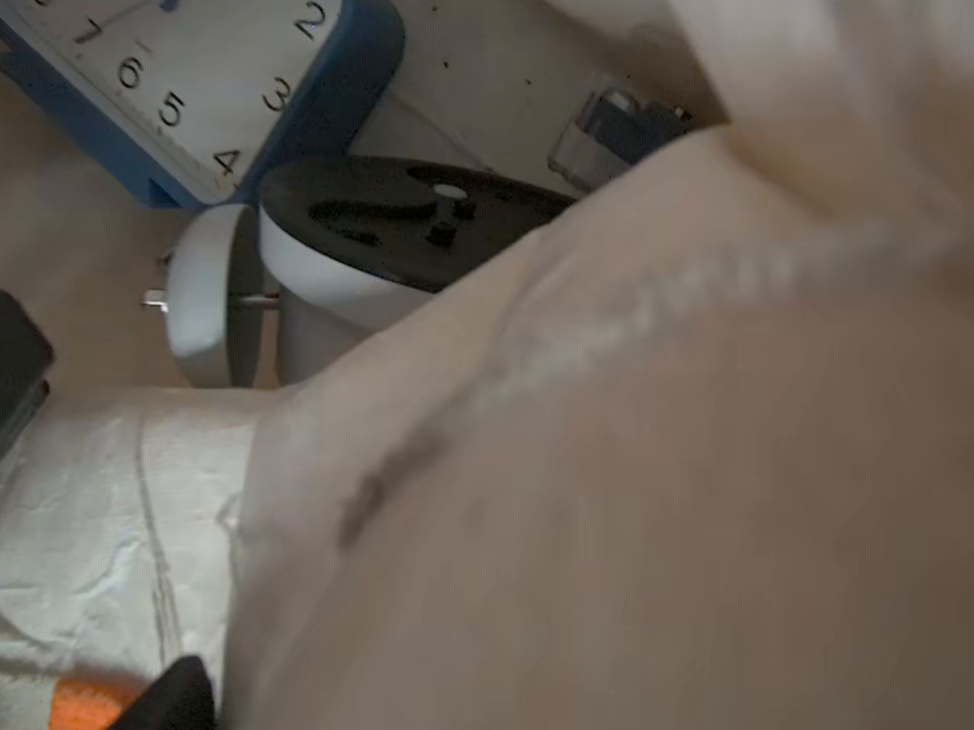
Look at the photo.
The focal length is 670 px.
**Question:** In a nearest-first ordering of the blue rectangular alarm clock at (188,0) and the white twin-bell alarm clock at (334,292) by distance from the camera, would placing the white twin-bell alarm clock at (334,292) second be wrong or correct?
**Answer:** wrong

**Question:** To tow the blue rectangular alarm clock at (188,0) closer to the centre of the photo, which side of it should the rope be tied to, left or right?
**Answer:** right

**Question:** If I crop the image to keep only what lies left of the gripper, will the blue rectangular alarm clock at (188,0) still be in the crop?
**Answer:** yes

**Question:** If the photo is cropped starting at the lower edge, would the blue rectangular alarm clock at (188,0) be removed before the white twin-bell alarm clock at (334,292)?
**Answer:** no

